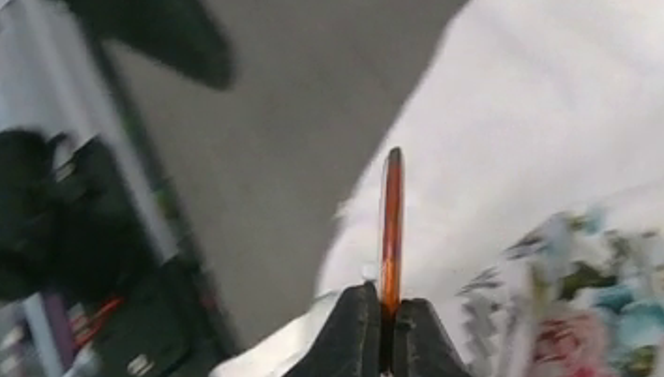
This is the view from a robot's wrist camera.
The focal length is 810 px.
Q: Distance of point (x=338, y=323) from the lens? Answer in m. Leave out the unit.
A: 0.121
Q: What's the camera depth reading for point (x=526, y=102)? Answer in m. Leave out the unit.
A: 0.435
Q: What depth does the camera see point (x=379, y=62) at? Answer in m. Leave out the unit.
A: 0.504
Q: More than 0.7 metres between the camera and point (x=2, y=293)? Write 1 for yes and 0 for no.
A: 0
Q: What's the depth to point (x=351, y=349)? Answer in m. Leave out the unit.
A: 0.107
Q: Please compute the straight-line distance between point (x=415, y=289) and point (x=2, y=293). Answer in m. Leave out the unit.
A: 0.235
